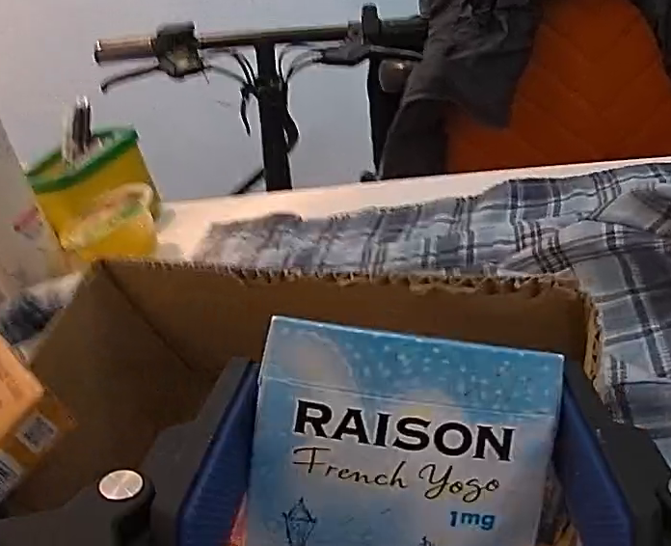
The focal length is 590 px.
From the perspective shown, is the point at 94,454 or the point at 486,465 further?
the point at 94,454

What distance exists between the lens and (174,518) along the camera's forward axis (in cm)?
7.9

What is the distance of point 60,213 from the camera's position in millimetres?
489

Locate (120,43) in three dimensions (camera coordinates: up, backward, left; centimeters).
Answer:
(30.5, -73.4, 30.3)

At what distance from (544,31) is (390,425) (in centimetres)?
57.0

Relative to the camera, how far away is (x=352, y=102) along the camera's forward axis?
5.722 feet

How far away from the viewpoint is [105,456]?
24.8 centimetres

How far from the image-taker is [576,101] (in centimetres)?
58.0

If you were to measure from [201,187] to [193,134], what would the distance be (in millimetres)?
115

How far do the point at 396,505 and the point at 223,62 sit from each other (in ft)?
2.362

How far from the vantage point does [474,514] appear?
0.099 meters

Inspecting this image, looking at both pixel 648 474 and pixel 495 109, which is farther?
pixel 495 109

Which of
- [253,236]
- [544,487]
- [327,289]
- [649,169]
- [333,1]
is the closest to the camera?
[544,487]

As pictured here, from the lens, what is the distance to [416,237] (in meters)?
0.387

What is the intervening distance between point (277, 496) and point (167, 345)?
193 millimetres

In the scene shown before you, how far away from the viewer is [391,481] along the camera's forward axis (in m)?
0.101

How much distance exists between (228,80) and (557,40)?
0.901 metres

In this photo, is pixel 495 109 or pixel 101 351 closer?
pixel 101 351

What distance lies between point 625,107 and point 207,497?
0.609 meters

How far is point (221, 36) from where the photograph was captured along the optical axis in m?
0.723

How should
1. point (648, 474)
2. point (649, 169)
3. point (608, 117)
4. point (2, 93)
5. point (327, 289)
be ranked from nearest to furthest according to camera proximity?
point (648, 474), point (327, 289), point (649, 169), point (608, 117), point (2, 93)

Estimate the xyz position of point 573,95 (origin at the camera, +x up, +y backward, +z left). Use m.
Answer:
(0.189, -0.577, -0.253)

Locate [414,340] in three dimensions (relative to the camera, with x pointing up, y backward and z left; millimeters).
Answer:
(-12, -105, -14)
